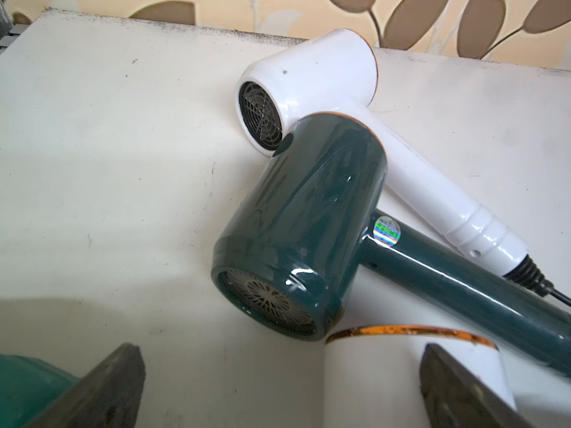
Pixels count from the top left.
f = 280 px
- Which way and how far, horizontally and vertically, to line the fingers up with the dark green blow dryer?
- 12mm right and 22mm up
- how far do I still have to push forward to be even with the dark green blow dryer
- approximately 41mm
